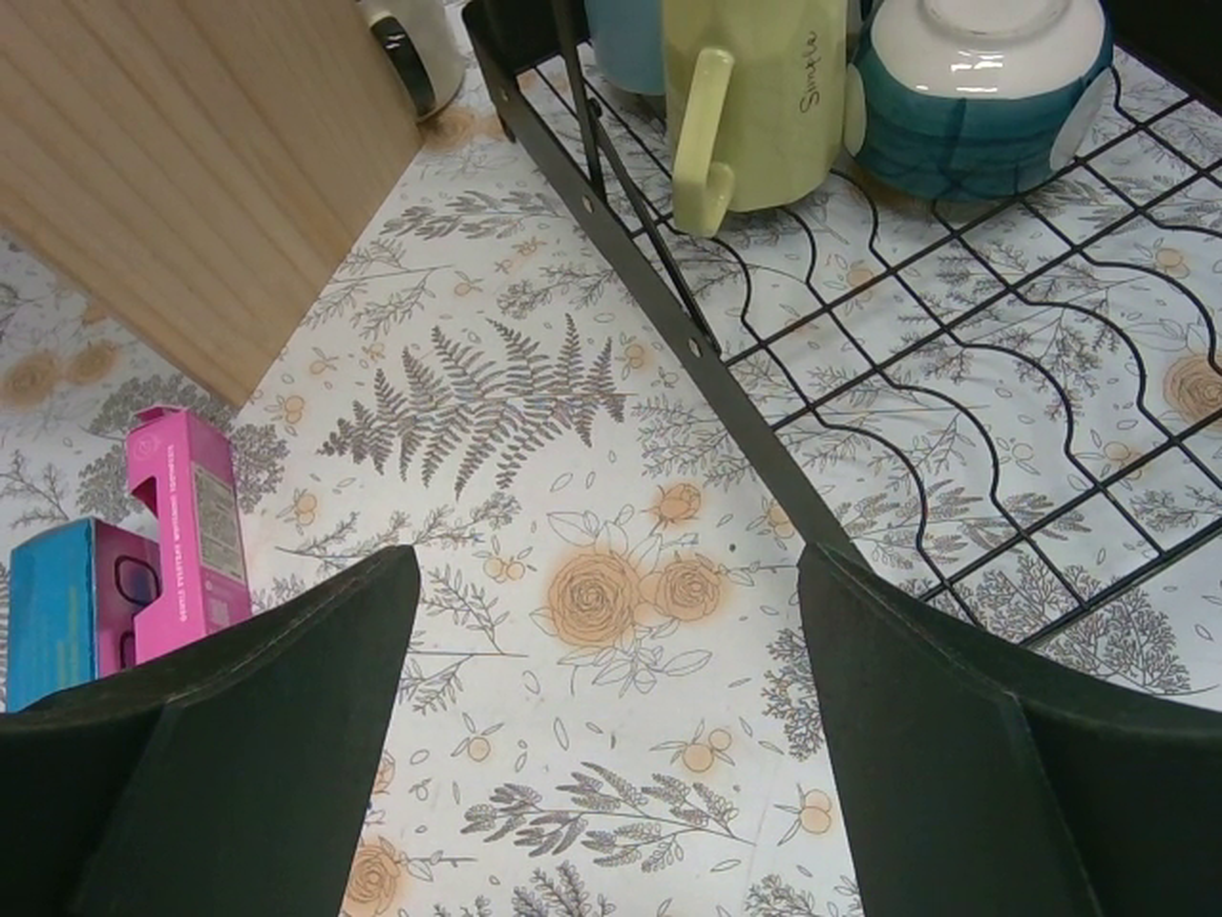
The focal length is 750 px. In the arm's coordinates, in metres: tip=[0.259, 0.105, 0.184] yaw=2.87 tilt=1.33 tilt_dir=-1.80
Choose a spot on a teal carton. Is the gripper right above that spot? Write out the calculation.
Teal carton: pixel (86, 574)
Going straight down, the gripper lands at: (685, 699)
Error right in the image ~ -0.247 m
Error up in the image ~ 0.049 m
Image right, in the arm's axes = (cos(yaw), sin(yaw)) = (cos(2.87), sin(2.87)) = (-0.963, 0.268)
Image up, in the arm's axes = (-sin(yaw), cos(yaw)) = (-0.268, -0.963)
Move = error right * image right + error up * image up = -0.247 * (-0.963, 0.268) + 0.049 * (-0.268, -0.963) = (0.225, -0.113) m
New position = tip + move = (0.259, 0.105) + (0.225, -0.113) = (0.484, -0.008) m
Length of the move = sqrt(0.225**2 + (-0.113)**2) = 0.252 m
Lined up (within 0.02 m)? 0.252 >= 0.02, so no
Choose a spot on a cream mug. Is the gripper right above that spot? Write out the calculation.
Cream mug: pixel (753, 65)
Going straight down, the gripper lands at: (685, 699)
Error right in the image ~ 0.046 m
Error up in the image ~ 0.225 m
Image right, in the arm's axes = (cos(yaw), sin(yaw)) = (cos(2.87), sin(2.87)) = (-0.963, 0.268)
Image up, in the arm's axes = (-sin(yaw), cos(yaw)) = (-0.268, -0.963)
Move = error right * image right + error up * image up = 0.046 * (-0.963, 0.268) + 0.225 * (-0.268, -0.963) = (-0.105, -0.204) m
New position = tip + move = (0.259, 0.105) + (-0.105, -0.204) = (0.154, -0.099) m
Length of the move = sqrt((-0.105)**2 + (-0.204)**2) = 0.229 m
Lined up (within 0.02 m)? 0.229 >= 0.02, so no
